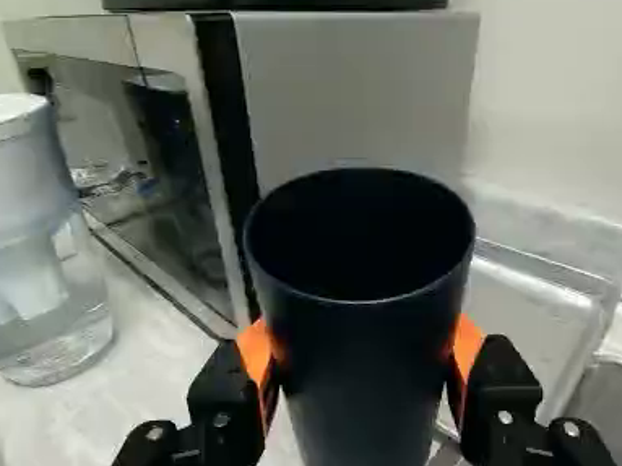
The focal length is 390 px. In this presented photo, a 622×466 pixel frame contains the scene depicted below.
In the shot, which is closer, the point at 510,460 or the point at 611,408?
the point at 510,460

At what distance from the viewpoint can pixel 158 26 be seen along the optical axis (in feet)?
0.877

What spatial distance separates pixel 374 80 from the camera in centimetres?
35.6

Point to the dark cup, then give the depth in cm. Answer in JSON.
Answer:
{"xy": [367, 398], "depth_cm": 11.9}

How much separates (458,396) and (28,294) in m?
0.398

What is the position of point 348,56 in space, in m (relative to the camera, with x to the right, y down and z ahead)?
(0.032, -0.146, 0.325)

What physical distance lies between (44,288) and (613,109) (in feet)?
2.113

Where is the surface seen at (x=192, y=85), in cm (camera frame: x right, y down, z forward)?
(-7.4, -9.4, 26.3)

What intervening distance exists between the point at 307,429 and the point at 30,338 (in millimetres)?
373

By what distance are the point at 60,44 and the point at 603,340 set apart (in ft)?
2.130

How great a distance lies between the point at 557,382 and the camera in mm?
337

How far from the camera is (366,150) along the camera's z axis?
37.9 centimetres

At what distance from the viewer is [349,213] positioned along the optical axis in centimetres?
17.0

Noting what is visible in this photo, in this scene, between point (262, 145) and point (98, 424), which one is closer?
point (262, 145)

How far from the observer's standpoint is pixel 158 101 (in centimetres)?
30.7

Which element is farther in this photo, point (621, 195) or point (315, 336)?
point (621, 195)

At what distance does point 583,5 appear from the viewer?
0.419 metres

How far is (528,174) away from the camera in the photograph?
0.526 meters
